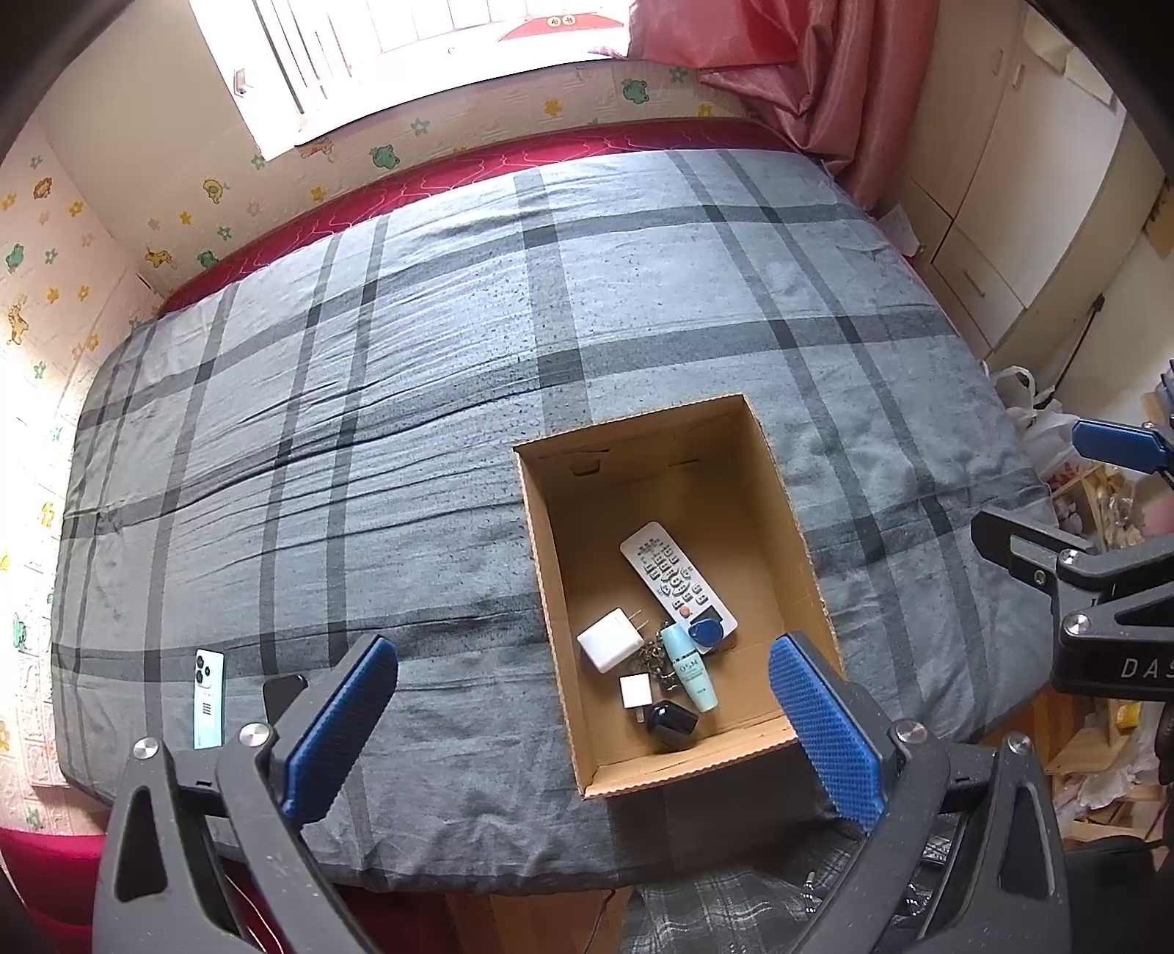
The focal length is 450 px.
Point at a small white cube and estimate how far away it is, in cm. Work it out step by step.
Pixel: (609, 641)
Edges: (588, 657), (632, 625)
Size in pixels = sqrt((632 - 588)^2 + (657 - 625)^2) = 54 px
Actual size ≈ 4.9 cm
Distance from the camera = focal length * actual size / size in pixels = 450 * 4.9 / 54 = 40.8 cm
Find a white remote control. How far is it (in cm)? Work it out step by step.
Pixel: (650, 548)
Edges: (659, 601), (698, 571)
Size in pixels = sqrt((698 - 659)^2 + (601 - 571)^2) = 49 px
Actual size ≈ 4.7 cm
Distance from the camera = focal length * actual size / size in pixels = 450 * 4.7 / 49 = 43.2 cm
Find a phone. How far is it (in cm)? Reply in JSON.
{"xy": [210, 664], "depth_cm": 43.8}
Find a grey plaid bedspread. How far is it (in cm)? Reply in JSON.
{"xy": [295, 475], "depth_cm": 54.2}
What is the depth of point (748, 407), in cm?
37.6
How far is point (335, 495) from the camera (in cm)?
52.3
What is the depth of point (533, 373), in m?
0.55
